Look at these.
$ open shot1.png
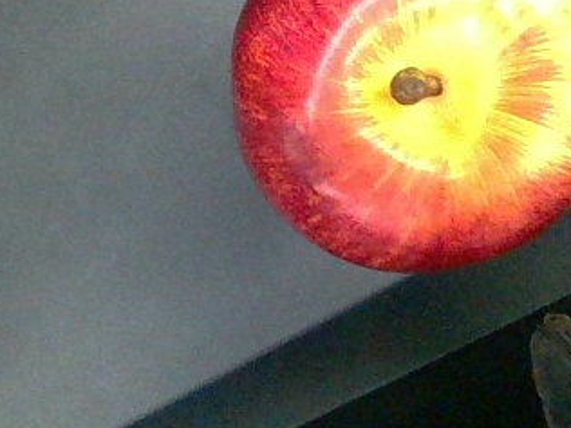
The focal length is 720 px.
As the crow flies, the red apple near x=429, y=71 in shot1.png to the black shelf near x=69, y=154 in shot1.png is 0.14 metres.
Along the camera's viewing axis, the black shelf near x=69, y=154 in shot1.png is 0.23 metres out.
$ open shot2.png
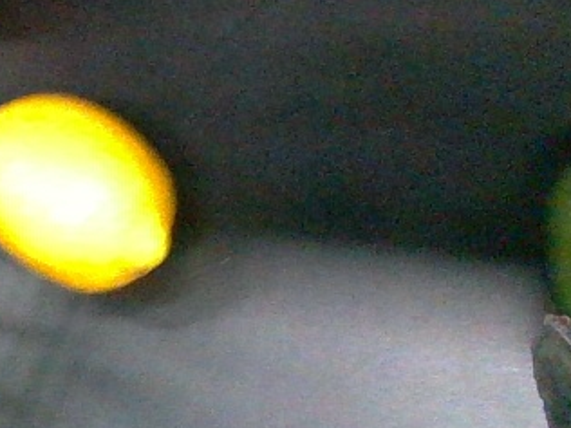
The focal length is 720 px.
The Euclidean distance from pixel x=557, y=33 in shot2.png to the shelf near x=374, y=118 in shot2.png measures 0.08 metres.
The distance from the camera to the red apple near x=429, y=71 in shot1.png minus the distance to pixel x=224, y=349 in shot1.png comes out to -0.12 metres.
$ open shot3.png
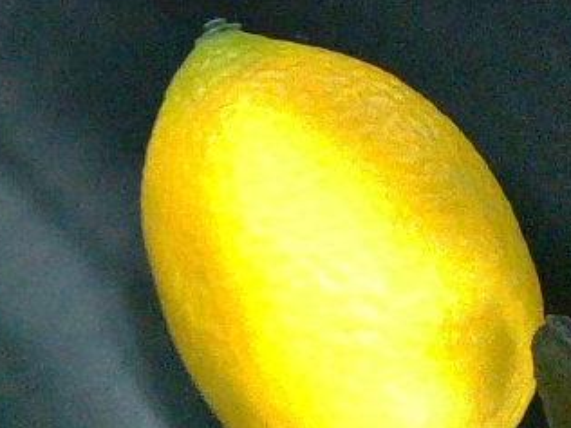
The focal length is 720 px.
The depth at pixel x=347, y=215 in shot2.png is 0.29 metres.
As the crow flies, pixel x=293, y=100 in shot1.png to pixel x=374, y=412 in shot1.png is 0.13 metres.
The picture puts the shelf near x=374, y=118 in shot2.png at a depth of 0.30 metres.
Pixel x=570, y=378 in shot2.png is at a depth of 0.10 metres.
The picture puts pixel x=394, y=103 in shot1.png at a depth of 0.13 metres.
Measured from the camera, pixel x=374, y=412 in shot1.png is 0.22 metres away.
